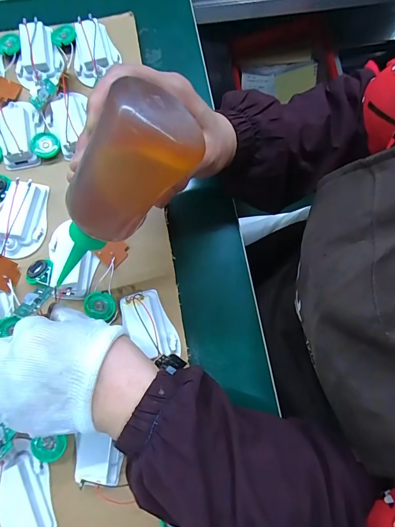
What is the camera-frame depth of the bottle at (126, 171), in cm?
19.7
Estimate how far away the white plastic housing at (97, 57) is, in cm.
35.6
